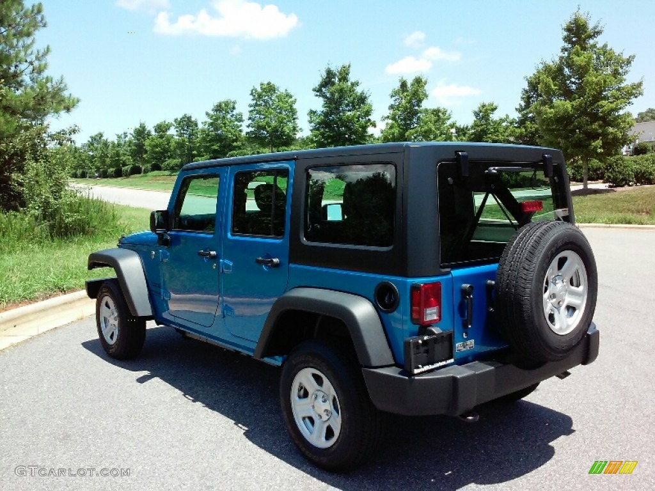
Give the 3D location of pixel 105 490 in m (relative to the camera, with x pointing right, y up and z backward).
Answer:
(-1.27, -1.40, -3.26)

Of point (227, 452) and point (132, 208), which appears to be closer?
point (227, 452)

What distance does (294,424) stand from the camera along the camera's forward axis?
3.58m

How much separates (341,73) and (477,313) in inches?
1553

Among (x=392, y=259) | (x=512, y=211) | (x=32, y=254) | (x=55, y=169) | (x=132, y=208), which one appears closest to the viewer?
(x=392, y=259)

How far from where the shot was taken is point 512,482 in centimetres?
323

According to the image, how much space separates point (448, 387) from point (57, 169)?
12368 millimetres

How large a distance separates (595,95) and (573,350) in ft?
92.9

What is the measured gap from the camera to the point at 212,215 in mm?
4551

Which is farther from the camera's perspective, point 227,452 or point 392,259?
point 227,452

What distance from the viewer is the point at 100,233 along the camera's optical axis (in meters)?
13.6

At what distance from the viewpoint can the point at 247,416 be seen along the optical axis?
13.9 feet

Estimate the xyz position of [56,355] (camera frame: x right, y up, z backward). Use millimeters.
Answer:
(-2780, -1126, -5855)

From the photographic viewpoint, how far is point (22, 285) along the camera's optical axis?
7.89 metres

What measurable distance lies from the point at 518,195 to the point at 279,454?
7.42 ft

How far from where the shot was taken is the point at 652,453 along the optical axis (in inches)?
138

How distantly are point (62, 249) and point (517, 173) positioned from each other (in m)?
10.6

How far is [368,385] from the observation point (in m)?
3.05

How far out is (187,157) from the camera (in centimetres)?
7050

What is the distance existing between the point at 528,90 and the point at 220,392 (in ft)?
160

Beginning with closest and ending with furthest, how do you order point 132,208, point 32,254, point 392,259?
1. point 392,259
2. point 32,254
3. point 132,208

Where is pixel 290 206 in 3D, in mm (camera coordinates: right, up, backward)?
(-247, 260, -3773)

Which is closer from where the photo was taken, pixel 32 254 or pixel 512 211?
pixel 512 211
